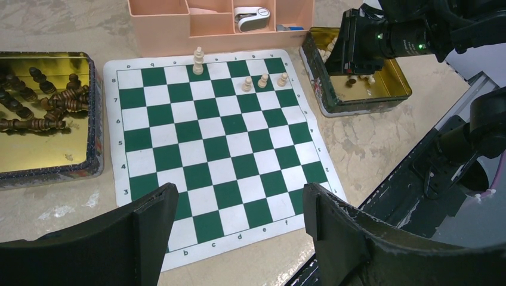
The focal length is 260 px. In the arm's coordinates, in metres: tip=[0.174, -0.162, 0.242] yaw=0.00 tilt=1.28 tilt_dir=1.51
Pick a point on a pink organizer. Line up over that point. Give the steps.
Pink organizer: pixel (173, 30)
Spot straight below the gripper: (215, 234)
Offset right in the image ≈ -0.091 m
Offset up in the image ≈ 0.295 m
Image right, in the arm's axes = (cos(yaw), sin(yaw)) = (cos(0.00), sin(0.00)) = (1.000, 0.000)
Image up, in the arm's axes = (-sin(yaw), cos(yaw)) = (0.000, 1.000)
Move = offset right · image right + offset up · image up = -0.091 · (1.000, 0.000) + 0.295 · (0.000, 1.000) = (-0.091, 0.295) m
Target = tip + move = (0.174, -0.162) + (-0.091, 0.295) = (0.083, 0.133) m
Length of the move = √((-0.091)² + 0.295²) = 0.309 m
Lined up before the move (within 0.02 m)? 0.309 ≥ 0.02, so no
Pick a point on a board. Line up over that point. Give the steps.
Board: pixel (213, 138)
Spot straight below the gripper: (215, 234)
Offset right in the image ≈ -0.014 m
Offset up in the image ≈ 0.143 m
Image right, in the arm's axes = (cos(yaw), sin(yaw)) = (cos(0.00), sin(0.00)) = (1.000, 0.000)
Image up, in the arm's axes = (-sin(yaw), cos(yaw)) = (0.000, 1.000)
Move = offset right · image right + offset up · image up = -0.014 · (1.000, 0.000) + 0.143 · (0.000, 1.000) = (-0.014, 0.143) m
Target = tip + move = (0.174, -0.162) + (-0.014, 0.143) = (0.160, -0.019) m
Length of the move = √((-0.014)² + 0.143²) = 0.144 m
Lined up before the move (within 0.02 m)? 0.144 ≥ 0.02, so no
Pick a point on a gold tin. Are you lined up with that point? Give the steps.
Gold tin: pixel (51, 156)
Spot straight below the gripper: (215, 234)
Offset right in the image ≈ -0.227 m
Offset up in the image ≈ 0.092 m
Image right, in the arm's axes = (cos(yaw), sin(yaw)) = (cos(0.00), sin(0.00)) = (1.000, 0.000)
Image up, in the arm's axes = (-sin(yaw), cos(yaw)) = (0.000, 1.000)
Move = offset right · image right + offset up · image up = -0.227 · (1.000, 0.000) + 0.092 · (0.000, 1.000) = (-0.227, 0.092) m
Target = tip + move = (0.174, -0.162) + (-0.227, 0.092) = (-0.053, -0.070) m
Length of the move = √((-0.227)² + 0.092²) = 0.245 m
Lined up (within 0.02 m)? 0.245 ≥ 0.02, so no
